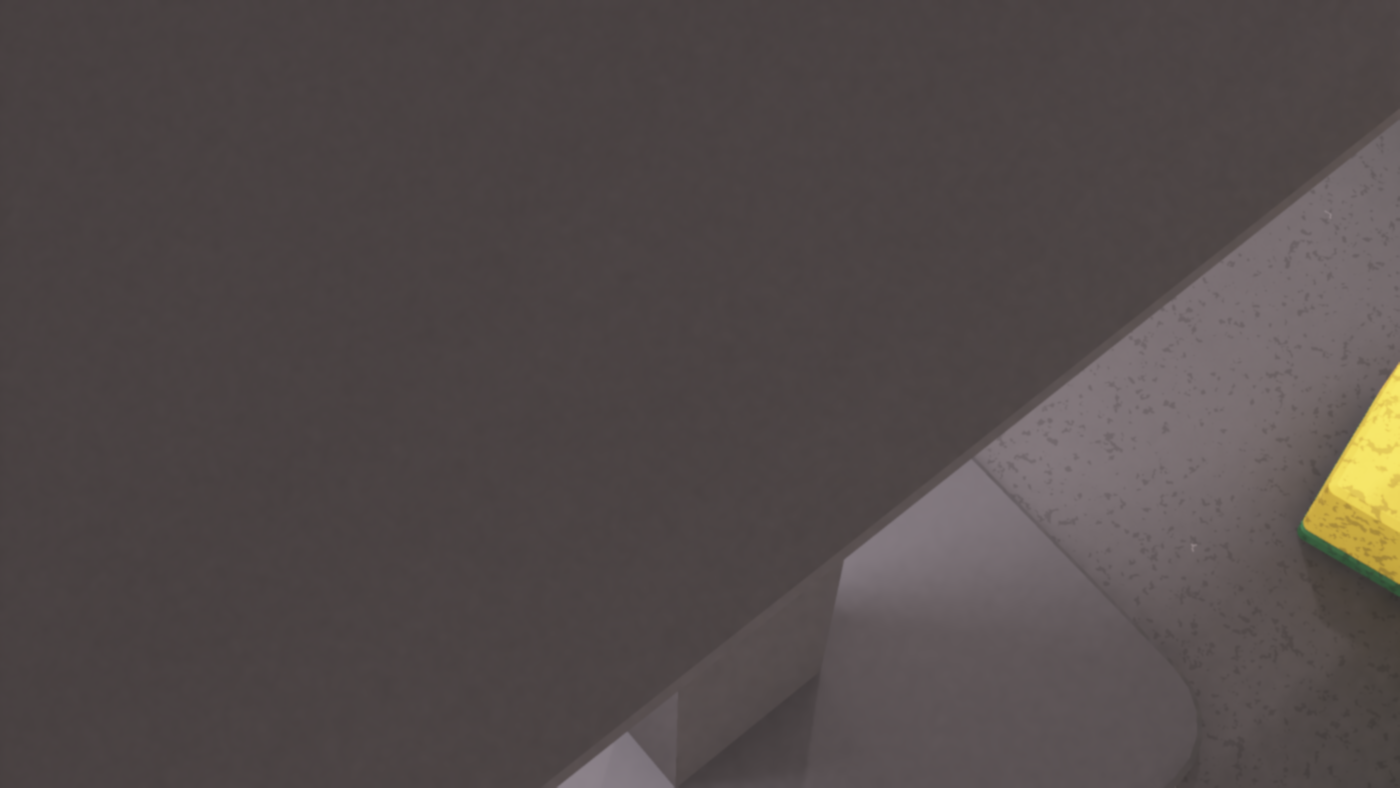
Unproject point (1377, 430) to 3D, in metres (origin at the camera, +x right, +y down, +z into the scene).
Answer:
(0.200, 0.011, 0.624)

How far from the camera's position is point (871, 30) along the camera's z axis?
0.289 meters

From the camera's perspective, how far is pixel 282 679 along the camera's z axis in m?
0.316

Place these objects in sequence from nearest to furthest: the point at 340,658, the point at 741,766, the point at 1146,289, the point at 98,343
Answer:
1. the point at 98,343
2. the point at 340,658
3. the point at 1146,289
4. the point at 741,766

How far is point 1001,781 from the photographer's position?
0.604 meters

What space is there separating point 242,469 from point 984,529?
406mm

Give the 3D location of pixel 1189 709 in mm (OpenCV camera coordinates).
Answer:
(142, 92, 614)

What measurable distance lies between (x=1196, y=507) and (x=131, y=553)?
1.496 feet

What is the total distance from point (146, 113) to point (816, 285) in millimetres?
169

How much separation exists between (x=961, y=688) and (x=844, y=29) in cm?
36.3

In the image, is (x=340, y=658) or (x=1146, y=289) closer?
(x=340, y=658)

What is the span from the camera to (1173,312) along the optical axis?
68.3 centimetres

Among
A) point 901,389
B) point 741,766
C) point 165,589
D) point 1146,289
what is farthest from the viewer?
point 741,766

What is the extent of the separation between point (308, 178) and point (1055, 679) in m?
0.435

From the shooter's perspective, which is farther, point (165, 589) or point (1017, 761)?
point (1017, 761)

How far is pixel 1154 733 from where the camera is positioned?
2.003 feet

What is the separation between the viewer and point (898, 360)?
16.11 inches

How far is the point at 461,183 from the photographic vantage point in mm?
243

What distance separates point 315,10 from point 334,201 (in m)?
0.032

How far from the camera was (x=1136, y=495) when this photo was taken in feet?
2.148

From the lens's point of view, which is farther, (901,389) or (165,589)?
(901,389)

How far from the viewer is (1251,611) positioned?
63.8cm

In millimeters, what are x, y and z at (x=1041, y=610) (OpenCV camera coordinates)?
(101, 64, 627)
